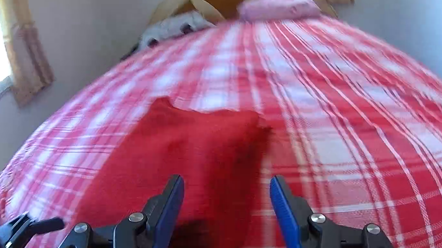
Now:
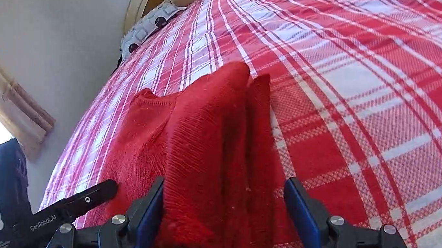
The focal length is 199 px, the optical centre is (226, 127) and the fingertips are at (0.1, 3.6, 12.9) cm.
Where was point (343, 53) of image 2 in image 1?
[334, 128]
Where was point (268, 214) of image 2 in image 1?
[246, 226]
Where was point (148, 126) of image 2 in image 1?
[163, 131]
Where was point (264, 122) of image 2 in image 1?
[257, 161]
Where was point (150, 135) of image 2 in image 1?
[163, 141]
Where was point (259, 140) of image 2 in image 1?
[251, 172]
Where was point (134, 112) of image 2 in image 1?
[152, 113]
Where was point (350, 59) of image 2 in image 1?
[337, 135]
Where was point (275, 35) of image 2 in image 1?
[286, 91]
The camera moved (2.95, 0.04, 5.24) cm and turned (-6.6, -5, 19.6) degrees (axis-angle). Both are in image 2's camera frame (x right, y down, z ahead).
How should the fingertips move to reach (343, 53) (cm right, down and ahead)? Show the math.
Same point in image 1: (334, 128)
Lens distortion: too large to triangulate
Depth by eye ≈ 17.3 cm
Right of the camera ≈ 12.5 cm
Down from the camera ≈ -7.9 cm
Offset = (right, down, depth) - fingertips = (12.5, -7.9, 17.3) - (0.1, 3.6, 12.9) = (12.4, -11.5, 4.4) cm
Is that point where the fingertips would close? no
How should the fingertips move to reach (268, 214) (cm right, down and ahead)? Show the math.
Same point in image 1: (246, 226)
Lens distortion: too large to triangulate
Depth by eye ≈ 11.5 cm
Right of the camera ≈ 2.7 cm
Down from the camera ≈ 5.5 cm
Offset = (right, down, depth) - fingertips = (2.7, 5.5, 11.5) - (0.1, 3.6, 12.9) = (2.6, 1.9, -1.4) cm
Is that point where the fingertips would close? maybe
